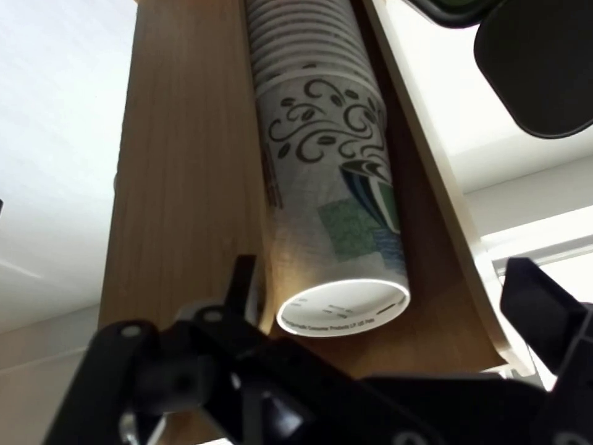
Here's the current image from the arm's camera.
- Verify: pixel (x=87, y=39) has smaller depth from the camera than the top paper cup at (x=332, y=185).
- Nope.
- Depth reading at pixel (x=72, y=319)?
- Around 43.8 in.
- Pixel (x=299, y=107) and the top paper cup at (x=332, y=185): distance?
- Around 1.6 in.
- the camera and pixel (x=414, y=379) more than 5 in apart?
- Nope.
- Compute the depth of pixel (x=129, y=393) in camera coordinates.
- Around 3.6 in.
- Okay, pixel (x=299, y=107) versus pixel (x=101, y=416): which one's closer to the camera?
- Pixel (x=101, y=416).
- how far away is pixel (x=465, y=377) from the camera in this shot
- Around 3.8 in.
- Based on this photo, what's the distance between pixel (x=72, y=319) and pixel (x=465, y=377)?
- Around 46.9 in.
